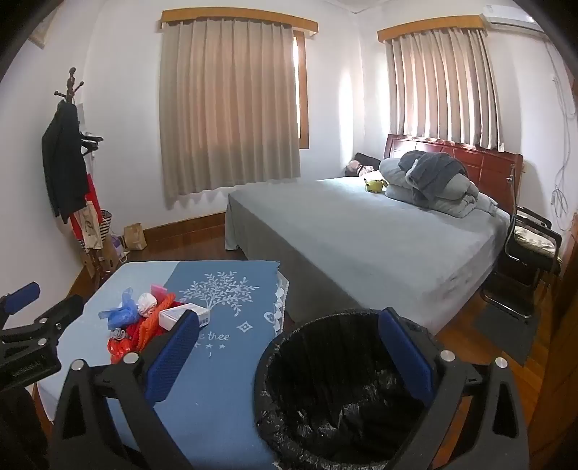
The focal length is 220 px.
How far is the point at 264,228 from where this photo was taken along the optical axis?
1.206 m

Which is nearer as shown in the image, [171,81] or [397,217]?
[397,217]

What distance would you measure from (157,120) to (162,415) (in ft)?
7.704

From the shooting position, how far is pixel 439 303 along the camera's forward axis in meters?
0.663

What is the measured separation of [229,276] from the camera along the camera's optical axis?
0.602m

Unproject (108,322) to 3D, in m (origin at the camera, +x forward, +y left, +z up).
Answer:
(0.330, 0.381, -0.159)

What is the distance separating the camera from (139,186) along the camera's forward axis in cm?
182.5

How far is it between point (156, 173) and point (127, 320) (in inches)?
80.25

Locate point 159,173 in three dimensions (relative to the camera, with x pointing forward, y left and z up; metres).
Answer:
(1.886, 1.330, 0.740)

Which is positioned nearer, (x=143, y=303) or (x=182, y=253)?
(x=143, y=303)

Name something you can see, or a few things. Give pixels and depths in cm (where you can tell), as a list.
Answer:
- black-lined trash bin (347, 391): 37.1 cm
- black chair (531, 253)

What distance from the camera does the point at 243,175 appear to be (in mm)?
2262

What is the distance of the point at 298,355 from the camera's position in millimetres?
388

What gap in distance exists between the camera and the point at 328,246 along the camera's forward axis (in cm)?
84.9

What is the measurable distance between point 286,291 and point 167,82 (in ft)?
7.490

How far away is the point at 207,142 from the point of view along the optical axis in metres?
1.951

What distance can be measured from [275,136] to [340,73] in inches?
59.61

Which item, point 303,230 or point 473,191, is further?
point 473,191
